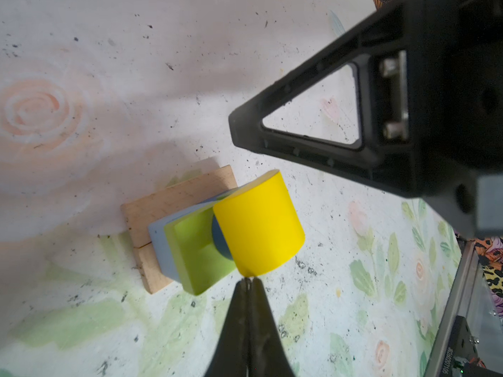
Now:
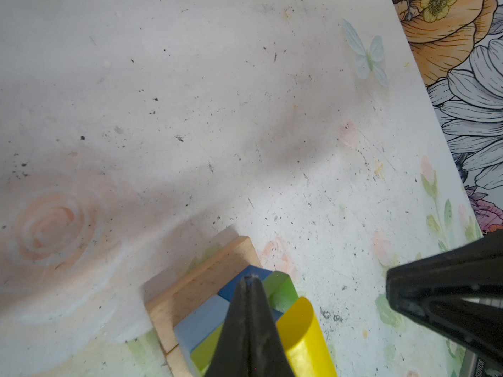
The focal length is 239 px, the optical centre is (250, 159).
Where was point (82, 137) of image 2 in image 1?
[75, 38]
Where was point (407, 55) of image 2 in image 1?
hidden
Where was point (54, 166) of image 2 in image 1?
[45, 55]
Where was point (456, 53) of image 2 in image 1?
hidden
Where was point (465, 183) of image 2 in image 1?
hidden
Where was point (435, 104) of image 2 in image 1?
hidden
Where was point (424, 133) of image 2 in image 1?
hidden
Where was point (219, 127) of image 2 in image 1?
[208, 67]
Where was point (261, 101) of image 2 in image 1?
[250, 56]
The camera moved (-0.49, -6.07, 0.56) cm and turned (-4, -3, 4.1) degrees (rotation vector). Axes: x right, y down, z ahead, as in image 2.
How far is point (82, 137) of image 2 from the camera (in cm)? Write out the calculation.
Same point in image 1: (75, 38)
Lens distortion: small, but non-square pixels can throw off triangulation
Depth ≈ 14.3 cm
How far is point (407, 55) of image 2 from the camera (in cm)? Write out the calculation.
Same point in image 1: hidden, so can't triangulate
Depth ≈ 43.2 cm
